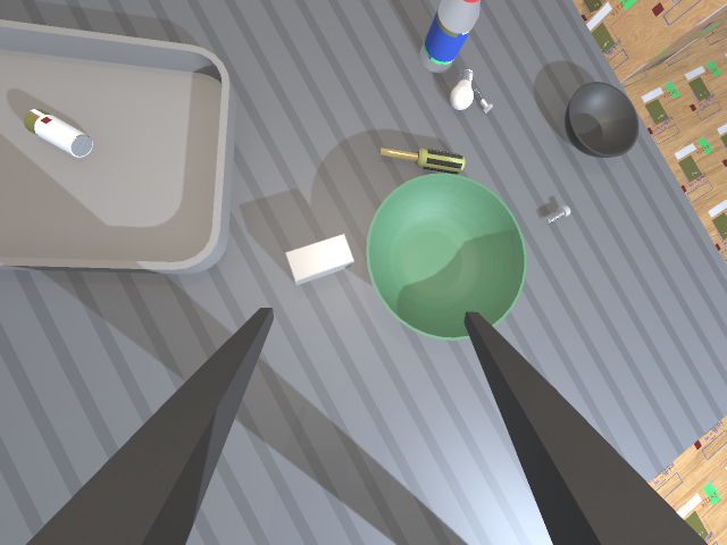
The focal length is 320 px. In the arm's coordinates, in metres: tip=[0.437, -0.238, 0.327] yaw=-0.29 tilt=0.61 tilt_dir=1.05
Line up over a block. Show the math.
Block: at (319, 259)
Spot straight below the gripper: (328, 313)
Error right in the image: about -0.014 m
Error up in the image: about 0.054 m
Image right, in the arm's axes = (cos(yaw), sin(yaw)) = (cos(-0.29), sin(-0.29)) = (0.958, -0.286)
Image up, in the arm's axes = (-sin(yaw), cos(yaw)) = (0.286, 0.958)
Move = error right * image right + error up * image up = -0.014 * (0.958, -0.286) + 0.054 * (0.286, 0.958) = (0.002, 0.056) m
New position = tip + move = (0.437, -0.238) + (0.002, 0.056) = (0.439, -0.182) m
Length of the move = sqrt(0.002^2 + 0.056^2) = 0.056 m
Already lined up (within 0.02 m)? 0.056 >= 0.02, so no
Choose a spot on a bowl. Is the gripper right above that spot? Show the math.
Bowl: at (445, 254)
Spot straight below the gripper: (328, 313)
Error right in the image: about 0.143 m
Error up in the image: about 0.076 m
Image right, in the arm's axes = (cos(yaw), sin(yaw)) = (cos(-0.29), sin(-0.29)) = (0.958, -0.286)
Image up, in the arm's axes = (-sin(yaw), cos(yaw)) = (0.286, 0.958)
Move = error right * image right + error up * image up = 0.143 * (0.958, -0.286) + 0.076 * (0.286, 0.958) = (0.159, 0.032) m
New position = tip + move = (0.437, -0.238) + (0.159, 0.032) = (0.596, -0.206) m
Length of the move = sqrt(0.159^2 + 0.032^2) = 0.162 m
Lined up (within 0.02 m)? 0.162 >= 0.02, so no
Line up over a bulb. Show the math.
Bulb: at (462, 91)
Spot straight below the gripper: (328, 313)
Error right in the image: about 0.157 m
Error up in the image: about 0.283 m
Image right, in the arm's axes = (cos(yaw), sin(yaw)) = (cos(-0.29), sin(-0.29)) = (0.958, -0.286)
Image up, in the arm's axes = (-sin(yaw), cos(yaw)) = (0.286, 0.958)
Move = error right * image right + error up * image up = 0.157 * (0.958, -0.286) + 0.283 * (0.286, 0.958) = (0.231, 0.226) m
New position = tip + move = (0.437, -0.238) + (0.231, 0.226) = (0.668, -0.012) m
Length of the move = sqrt(0.231^2 + 0.226^2) = 0.323 m
Already lined up (within 0.02 m)? 0.323 >= 0.02, so no
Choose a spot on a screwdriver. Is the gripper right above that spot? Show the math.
Screwdriver: at (431, 159)
Spot straight below the gripper: (328, 313)
Error right in the image: about 0.116 m
Error up in the image: about 0.190 m
Image right, in the arm's axes = (cos(yaw), sin(yaw)) = (cos(-0.29), sin(-0.29)) = (0.958, -0.286)
Image up, in the arm's axes = (-sin(yaw), cos(yaw)) = (0.286, 0.958)
Move = error right * image right + error up * image up = 0.116 * (0.958, -0.286) + 0.190 * (0.286, 0.958) = (0.165, 0.149) m
New position = tip + move = (0.437, -0.238) + (0.165, 0.149) = (0.602, -0.089) m
Length of the move = sqrt(0.165^2 + 0.149^2) = 0.222 m
Lined up (within 0.02 m)? 0.222 >= 0.02, so no
